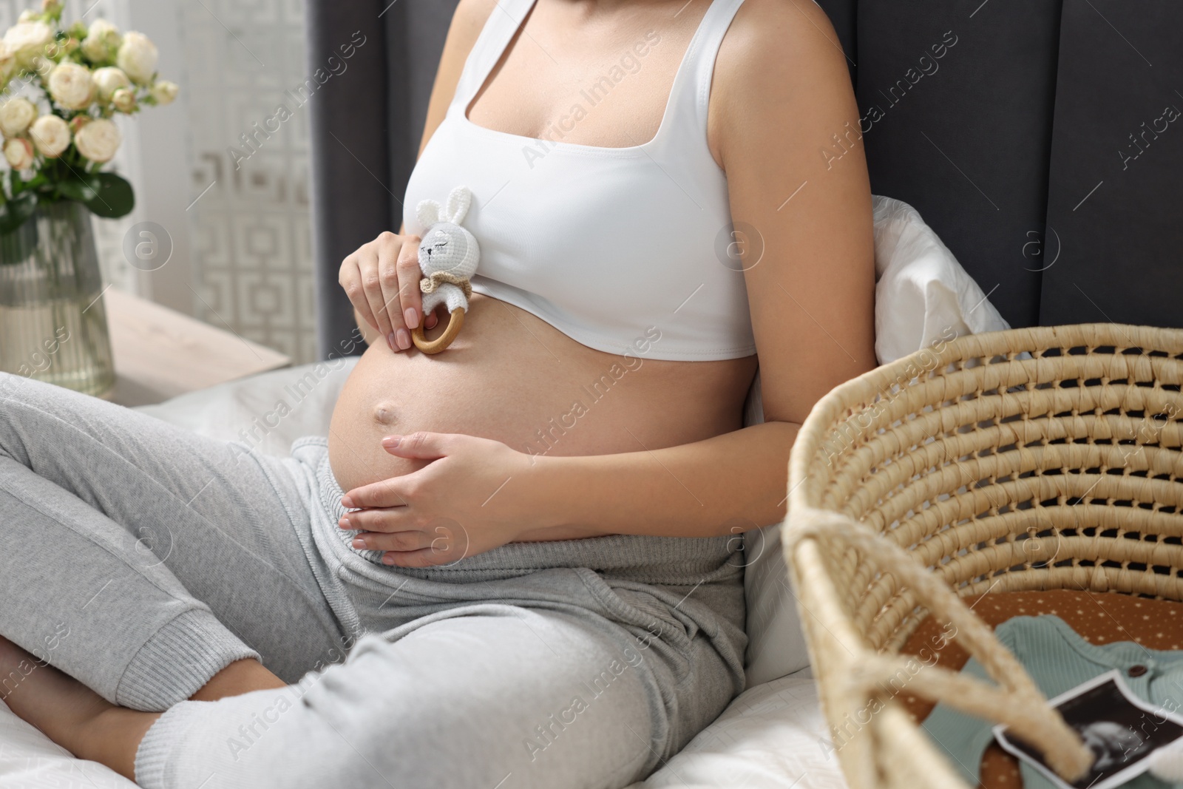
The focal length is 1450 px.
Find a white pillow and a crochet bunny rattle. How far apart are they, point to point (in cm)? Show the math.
White pillow: at (900, 330), depth ≈ 122.9 cm
Crochet bunny rattle: at (445, 265), depth ≈ 132.0 cm
Offset across the image ≈ 40.0 cm
Depth offset = 132.0 − 122.9 = 9.1 cm
Distance = √(offset across the image² + depth offset²) = √(40.0² + 9.1²) = 41.0 cm
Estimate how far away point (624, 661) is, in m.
1.193
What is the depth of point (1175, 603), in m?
1.170
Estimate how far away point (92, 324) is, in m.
1.779
